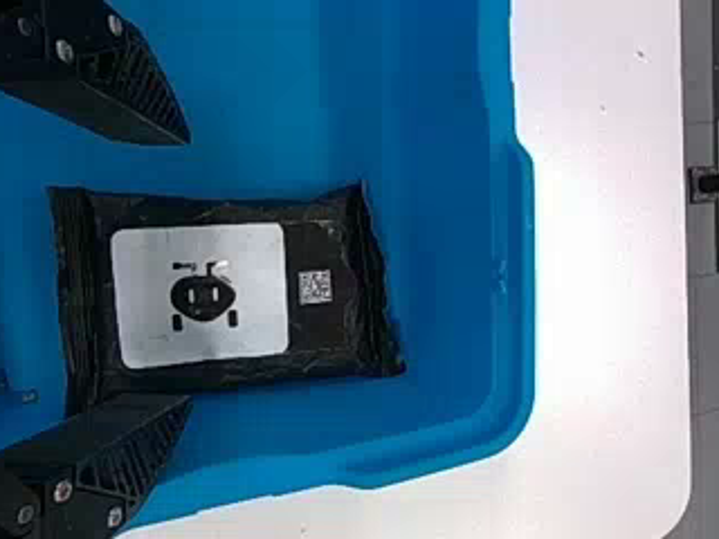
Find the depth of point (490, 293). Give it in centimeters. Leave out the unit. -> 19.7
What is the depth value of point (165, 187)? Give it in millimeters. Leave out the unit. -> 212
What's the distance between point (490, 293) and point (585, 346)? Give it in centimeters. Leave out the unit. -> 13.8
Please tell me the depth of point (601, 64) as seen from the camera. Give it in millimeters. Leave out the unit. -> 290
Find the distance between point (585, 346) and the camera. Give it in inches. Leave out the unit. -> 11.7
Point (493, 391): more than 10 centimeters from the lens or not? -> Yes
